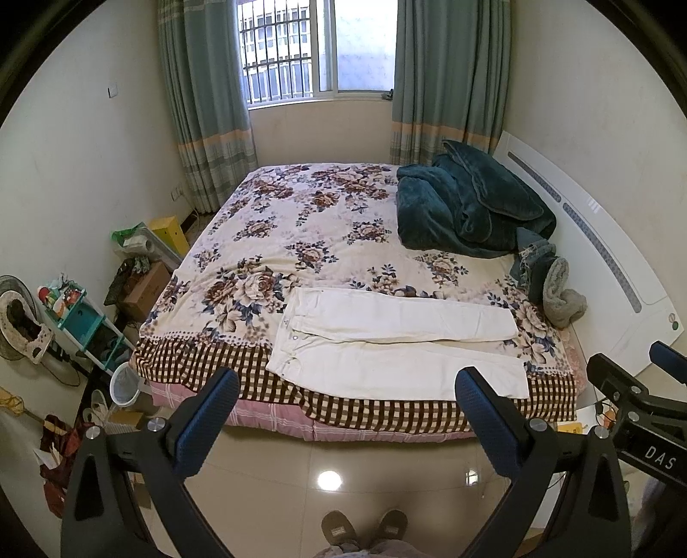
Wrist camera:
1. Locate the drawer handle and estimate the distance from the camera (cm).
Not in this picture
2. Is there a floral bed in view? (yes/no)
Yes
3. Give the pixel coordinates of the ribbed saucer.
Ribbed saucer not found
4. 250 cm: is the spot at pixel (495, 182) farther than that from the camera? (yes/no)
No
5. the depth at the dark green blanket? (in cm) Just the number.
104
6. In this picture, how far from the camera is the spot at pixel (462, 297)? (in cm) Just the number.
96
